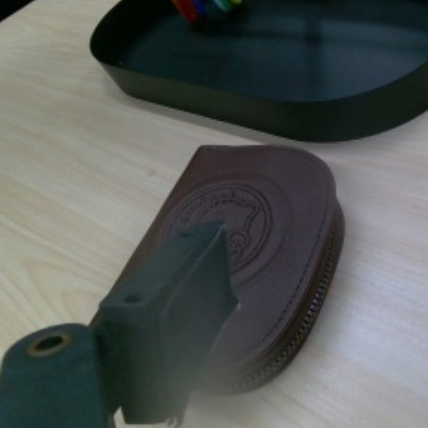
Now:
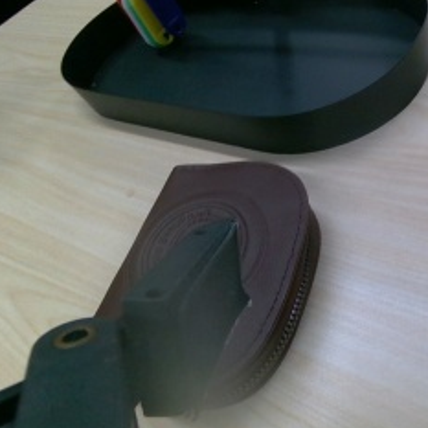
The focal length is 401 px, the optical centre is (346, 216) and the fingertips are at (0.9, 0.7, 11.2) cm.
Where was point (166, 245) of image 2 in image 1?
[187, 224]
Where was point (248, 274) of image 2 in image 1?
[269, 261]
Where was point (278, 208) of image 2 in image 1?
[304, 194]
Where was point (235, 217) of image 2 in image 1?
[259, 201]
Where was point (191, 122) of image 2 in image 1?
[219, 104]
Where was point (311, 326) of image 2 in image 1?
[331, 318]
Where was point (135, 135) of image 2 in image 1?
[160, 115]
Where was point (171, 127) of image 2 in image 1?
[198, 109]
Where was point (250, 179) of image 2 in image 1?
[277, 163]
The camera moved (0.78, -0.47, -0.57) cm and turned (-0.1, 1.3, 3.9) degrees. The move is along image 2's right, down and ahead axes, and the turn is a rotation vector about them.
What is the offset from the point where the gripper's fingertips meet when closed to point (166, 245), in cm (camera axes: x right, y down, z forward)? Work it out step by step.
In image 1: (187, 224)
Lens distortion: small, but the shift is too small to rely on once the turn is undone
Depth by eye ≈ 17.8 cm
Right of the camera = (x - centre x) · depth / focal length = (166 - 346) · 17.8 / 401 = -8.0 cm
Down from the camera = (y - centre y) · depth / focal length = (245 - 216) · 17.8 / 401 = 1.3 cm
Offset = (right, down, depth) - fingertips = (-8.0, 1.3, 17.8) - (0.9, 0.7, 11.2) = (-8.9, 0.6, 6.6) cm
Between the fingers? no
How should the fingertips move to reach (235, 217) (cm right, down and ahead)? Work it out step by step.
In image 1: (259, 201)
Lens distortion: small
Corrected for the turn = (259, 201) rotated by (0.1, -1.3, -3.9) degrees = (249, 207)
Disparity in x = 249 - 235 = 14 px
Pixels from centre = 249 - 346 = -97 px
Depth = (focal length · move right - pixels from centre · move ahead) / disparity = (401 · 0.78 - (-97) · (-0.57)) / 14 = (312.78 - 55.29) / 14 = 257.49 / 14 = 18.4 cm
Right of the camera = (x - centre x) · depth / focal length = (235 - 346) · 18.4 / 401 = -5.1 cm
Down from the camera = (y - centre y) · depth / focal length = (217 - 216) · 18.4 / 401 = 0.0 cm
Offset = (right, down, depth) - fingertips = (-5.1, 0.0, 18.4) - (0.9, 0.7, 11.2) = (-6.0, -0.7, 7.2) cm
Between the fingers? no
